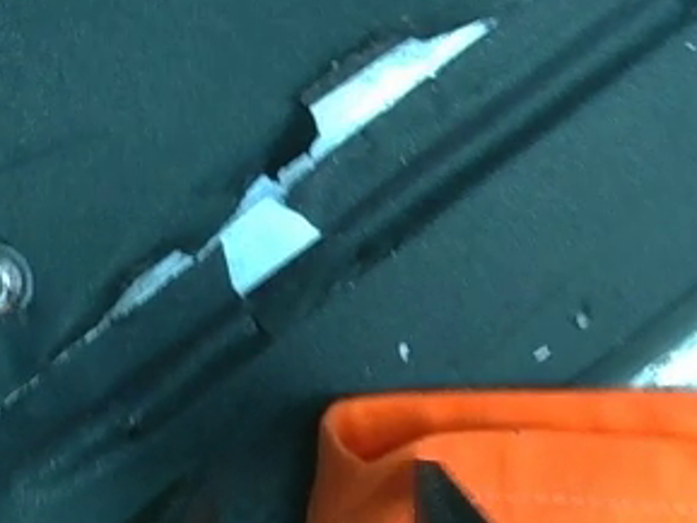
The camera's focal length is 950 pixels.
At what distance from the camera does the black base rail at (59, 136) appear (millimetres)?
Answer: 139 mm
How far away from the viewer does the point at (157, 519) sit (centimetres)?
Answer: 11.6 cm
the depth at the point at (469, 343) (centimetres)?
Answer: 15.8 cm
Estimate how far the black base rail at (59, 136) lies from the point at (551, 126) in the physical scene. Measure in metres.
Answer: 0.076 m
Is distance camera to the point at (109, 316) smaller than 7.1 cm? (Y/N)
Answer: N
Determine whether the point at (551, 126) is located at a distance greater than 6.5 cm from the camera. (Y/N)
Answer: Y
